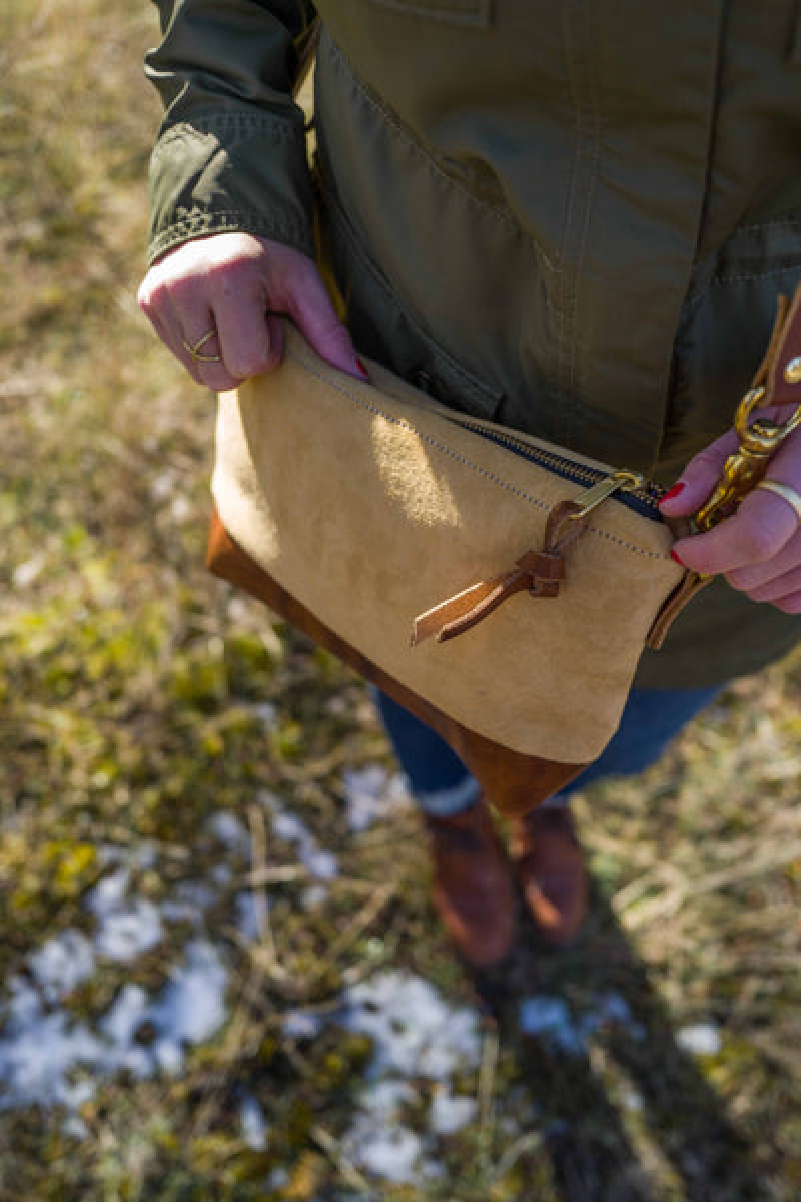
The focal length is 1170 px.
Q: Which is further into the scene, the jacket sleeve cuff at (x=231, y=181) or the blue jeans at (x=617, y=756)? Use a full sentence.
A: Ranking the jacket sleeve cuff at (x=231, y=181) and the blue jeans at (x=617, y=756) by depth, the farther comes out as the blue jeans.
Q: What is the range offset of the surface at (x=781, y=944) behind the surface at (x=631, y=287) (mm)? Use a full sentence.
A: Depth-wise, the surface at (x=781, y=944) exceeds the surface at (x=631, y=287) by 653 millimetres.
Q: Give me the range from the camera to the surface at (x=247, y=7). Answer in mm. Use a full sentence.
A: The surface at (x=247, y=7) sits 723 millimetres from the camera.
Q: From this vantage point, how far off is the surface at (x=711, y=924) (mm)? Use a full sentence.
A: The depth of the surface at (x=711, y=924) is 1270 millimetres.
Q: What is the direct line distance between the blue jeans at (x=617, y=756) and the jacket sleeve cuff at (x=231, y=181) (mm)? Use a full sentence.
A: The estimated distance from the jacket sleeve cuff at (x=231, y=181) to the blue jeans at (x=617, y=756) is 554 millimetres.
